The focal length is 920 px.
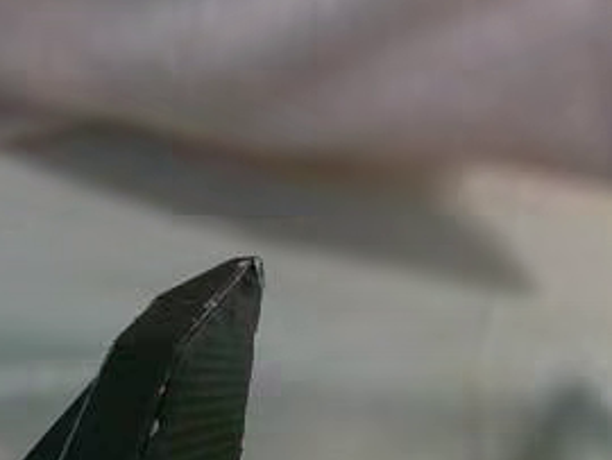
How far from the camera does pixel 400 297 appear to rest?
0.182m

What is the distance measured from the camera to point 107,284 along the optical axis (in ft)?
0.626

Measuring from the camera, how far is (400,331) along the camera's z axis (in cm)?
18.1

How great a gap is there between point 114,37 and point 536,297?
0.313 ft

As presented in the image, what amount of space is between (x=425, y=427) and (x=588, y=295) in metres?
0.043

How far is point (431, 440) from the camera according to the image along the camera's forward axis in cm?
18.0

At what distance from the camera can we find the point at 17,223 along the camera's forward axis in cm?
19.8

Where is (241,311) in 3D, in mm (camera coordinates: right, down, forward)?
(-7, 9, 105)

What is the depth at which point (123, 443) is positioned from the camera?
7.9 centimetres

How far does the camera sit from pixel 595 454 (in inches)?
6.81

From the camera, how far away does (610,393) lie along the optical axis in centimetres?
17.2

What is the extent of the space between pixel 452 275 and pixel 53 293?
8.2 centimetres

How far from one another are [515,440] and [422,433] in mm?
19

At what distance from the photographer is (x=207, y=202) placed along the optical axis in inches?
7.54

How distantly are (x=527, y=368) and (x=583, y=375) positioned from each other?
0.038 ft

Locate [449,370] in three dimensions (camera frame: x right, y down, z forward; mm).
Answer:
(30, 28, 179)

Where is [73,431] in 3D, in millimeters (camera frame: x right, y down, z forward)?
(-19, 17, 81)
